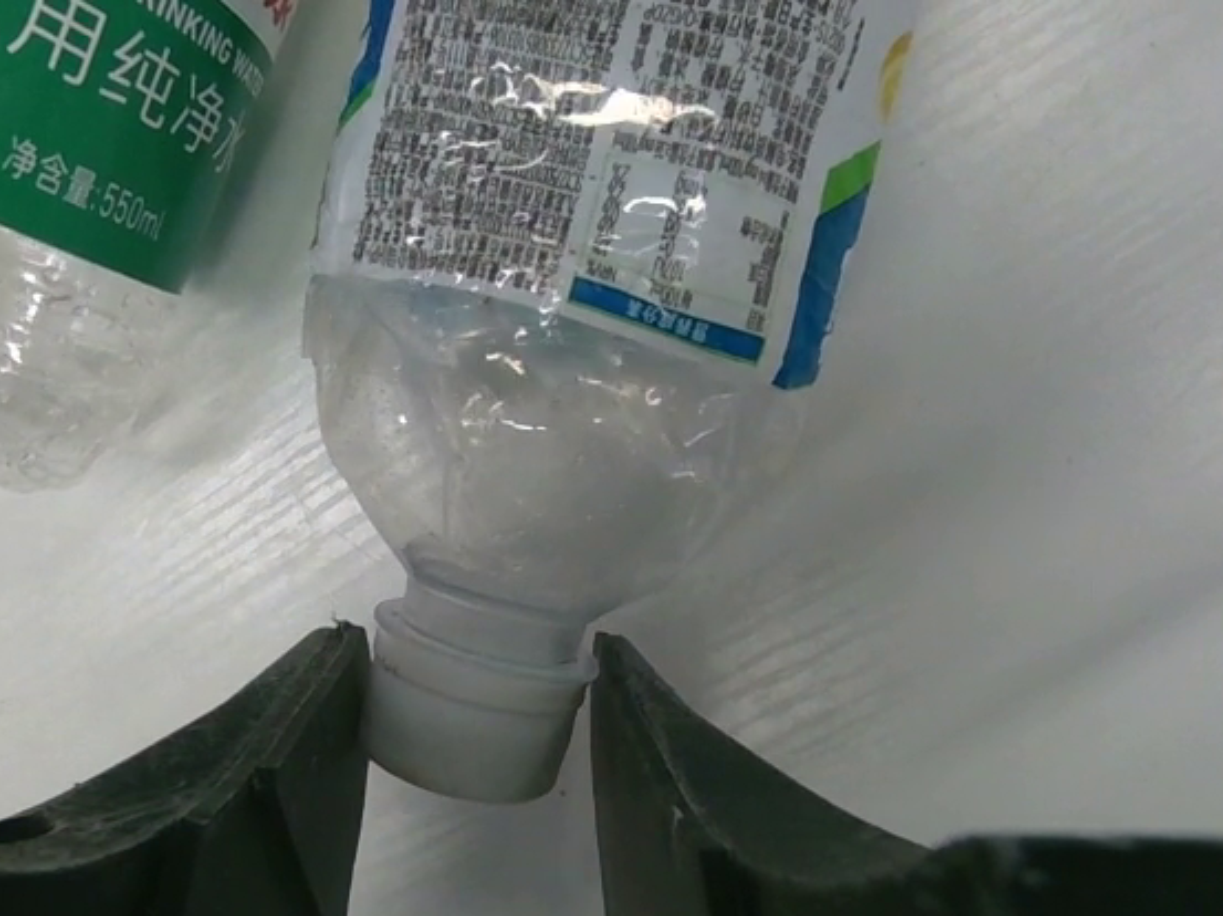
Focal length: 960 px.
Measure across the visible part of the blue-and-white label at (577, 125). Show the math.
Physical span ≈ 5.9 cm
Edges: (356, 69), (864, 198)
Span in the image = √((864 − 356)² + (198 − 69)²) = 524 px
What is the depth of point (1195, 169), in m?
0.15
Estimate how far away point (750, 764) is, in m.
0.09
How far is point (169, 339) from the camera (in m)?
0.17
